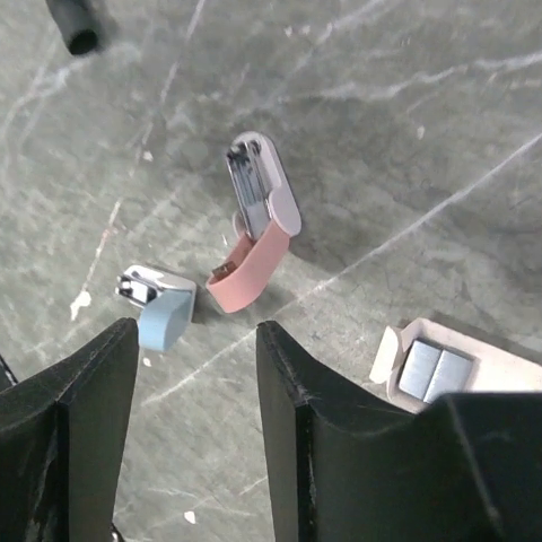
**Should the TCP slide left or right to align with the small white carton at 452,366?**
right

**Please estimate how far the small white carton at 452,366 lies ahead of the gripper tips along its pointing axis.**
0.025 metres

